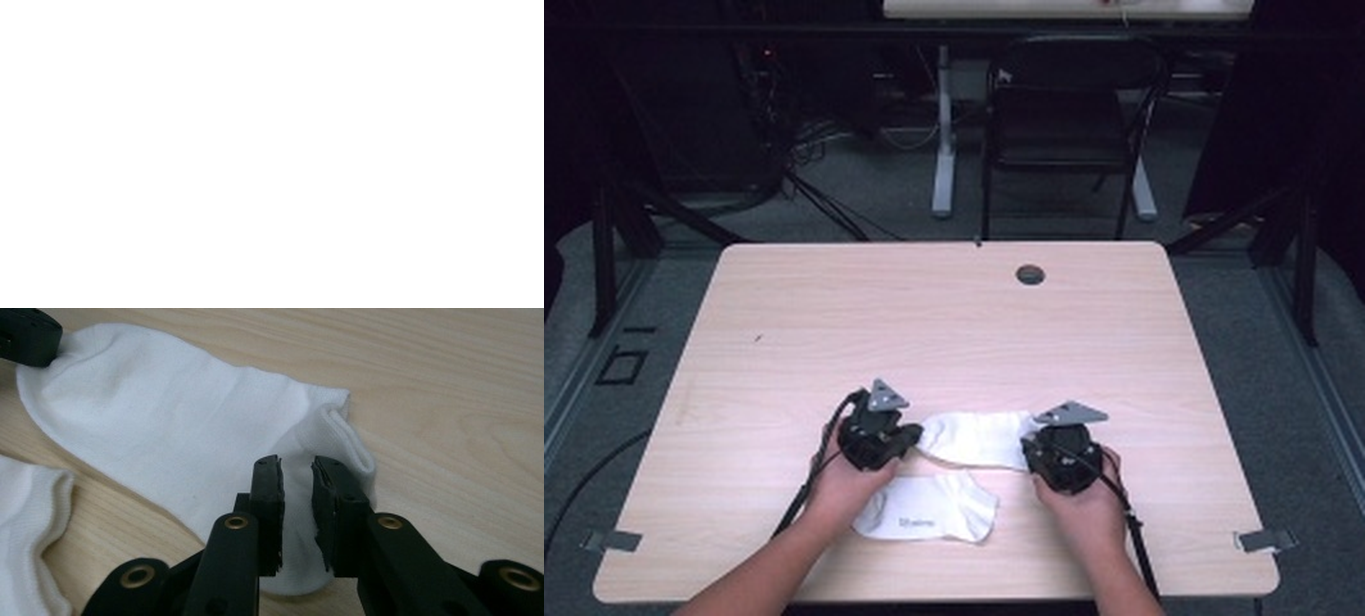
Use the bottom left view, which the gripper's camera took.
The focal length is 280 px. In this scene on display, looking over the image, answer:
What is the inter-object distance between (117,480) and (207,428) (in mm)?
42

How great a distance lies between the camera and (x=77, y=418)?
0.399 ft

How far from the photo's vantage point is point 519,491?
0.368 feet

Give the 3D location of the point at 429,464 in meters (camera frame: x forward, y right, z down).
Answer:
(0.119, 0.068, 0.001)

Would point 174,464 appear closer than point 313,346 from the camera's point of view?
Yes

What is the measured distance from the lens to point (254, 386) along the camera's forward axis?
0.127 meters

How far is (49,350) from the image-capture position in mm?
135

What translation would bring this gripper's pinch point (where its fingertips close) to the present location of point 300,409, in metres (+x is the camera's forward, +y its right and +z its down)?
(0.004, 0.003, -0.028)

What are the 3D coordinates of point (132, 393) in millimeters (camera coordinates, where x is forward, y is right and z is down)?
(129, -65, -32)

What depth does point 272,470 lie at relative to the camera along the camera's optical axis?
0.289 ft

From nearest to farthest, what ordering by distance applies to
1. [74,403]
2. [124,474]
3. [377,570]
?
[377,570], [124,474], [74,403]

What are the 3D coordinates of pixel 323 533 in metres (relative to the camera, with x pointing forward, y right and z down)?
(0.084, 0.016, 0.021)

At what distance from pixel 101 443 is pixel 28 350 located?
0.239ft

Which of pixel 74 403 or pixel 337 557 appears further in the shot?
pixel 74 403

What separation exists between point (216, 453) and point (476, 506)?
0.344ft

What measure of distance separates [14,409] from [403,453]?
185mm

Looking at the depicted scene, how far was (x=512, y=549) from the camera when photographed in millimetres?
102

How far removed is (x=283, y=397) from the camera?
4.81 inches

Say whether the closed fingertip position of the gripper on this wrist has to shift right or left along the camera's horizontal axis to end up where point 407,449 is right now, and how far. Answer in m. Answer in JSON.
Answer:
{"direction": "right", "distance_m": 0.051}

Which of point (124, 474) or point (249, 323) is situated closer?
point (124, 474)

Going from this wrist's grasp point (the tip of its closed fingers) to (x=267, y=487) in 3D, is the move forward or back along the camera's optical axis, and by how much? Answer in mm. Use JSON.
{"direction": "back", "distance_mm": 33}

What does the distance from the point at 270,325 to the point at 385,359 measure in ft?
0.227

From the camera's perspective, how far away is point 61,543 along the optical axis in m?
0.109

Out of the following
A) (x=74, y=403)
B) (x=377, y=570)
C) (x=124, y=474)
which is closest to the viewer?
(x=377, y=570)

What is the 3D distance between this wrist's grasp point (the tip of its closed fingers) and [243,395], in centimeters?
4.4

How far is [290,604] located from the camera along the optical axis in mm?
86

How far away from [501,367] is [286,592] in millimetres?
157
